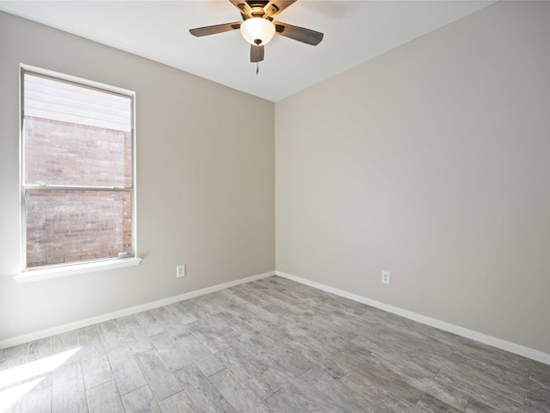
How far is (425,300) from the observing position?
2.47m

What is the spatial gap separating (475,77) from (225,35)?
2186 millimetres

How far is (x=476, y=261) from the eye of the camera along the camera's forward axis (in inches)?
85.9

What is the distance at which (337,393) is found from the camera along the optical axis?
5.21 ft

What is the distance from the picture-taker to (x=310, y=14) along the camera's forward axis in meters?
2.15

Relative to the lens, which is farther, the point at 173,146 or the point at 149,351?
the point at 173,146

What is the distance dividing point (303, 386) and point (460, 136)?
2318 mm

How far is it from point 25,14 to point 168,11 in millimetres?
1178

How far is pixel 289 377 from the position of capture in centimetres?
172

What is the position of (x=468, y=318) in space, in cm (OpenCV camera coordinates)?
(164, 95, 222)

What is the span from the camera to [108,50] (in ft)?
8.29

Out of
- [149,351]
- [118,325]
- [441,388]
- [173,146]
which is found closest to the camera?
[441,388]

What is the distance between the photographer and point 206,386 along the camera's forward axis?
1648 mm

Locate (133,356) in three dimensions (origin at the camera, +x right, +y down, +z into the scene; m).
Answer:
(-1.07, 1.14, 1.94)

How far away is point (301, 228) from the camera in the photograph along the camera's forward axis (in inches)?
145

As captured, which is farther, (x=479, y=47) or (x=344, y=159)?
(x=344, y=159)

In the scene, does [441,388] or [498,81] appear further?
[498,81]

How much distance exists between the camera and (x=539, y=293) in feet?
6.23

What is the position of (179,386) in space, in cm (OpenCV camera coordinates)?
(-61, 115, 164)

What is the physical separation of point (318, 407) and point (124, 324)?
1.94 metres

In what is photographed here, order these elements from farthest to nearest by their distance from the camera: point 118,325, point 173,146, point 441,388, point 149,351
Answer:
point 173,146
point 118,325
point 149,351
point 441,388

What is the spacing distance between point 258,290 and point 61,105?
2.85 m

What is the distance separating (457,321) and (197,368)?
219cm
